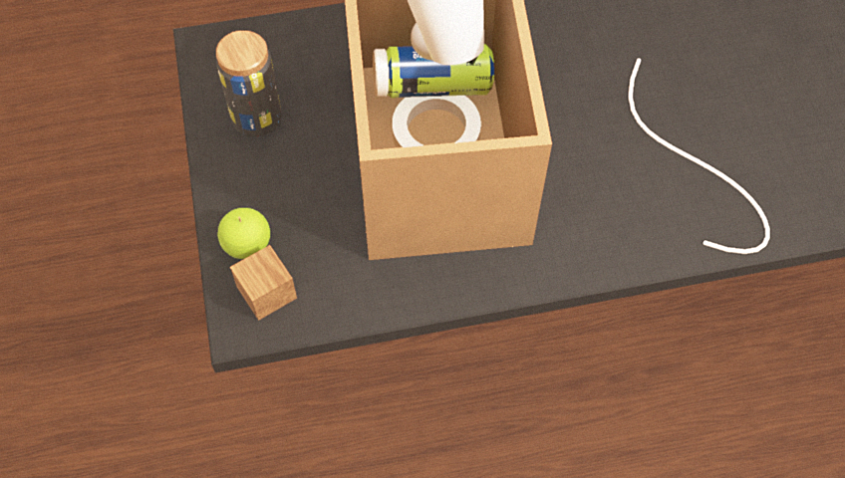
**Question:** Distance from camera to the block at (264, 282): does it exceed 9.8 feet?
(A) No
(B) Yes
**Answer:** A

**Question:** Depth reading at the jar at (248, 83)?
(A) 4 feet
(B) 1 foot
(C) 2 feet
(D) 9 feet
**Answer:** A

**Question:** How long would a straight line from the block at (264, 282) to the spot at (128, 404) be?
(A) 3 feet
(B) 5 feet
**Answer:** A

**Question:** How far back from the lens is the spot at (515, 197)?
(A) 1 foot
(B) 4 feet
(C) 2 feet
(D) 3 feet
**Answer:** B

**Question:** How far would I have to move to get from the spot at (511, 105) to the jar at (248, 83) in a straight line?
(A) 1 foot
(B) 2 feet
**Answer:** A

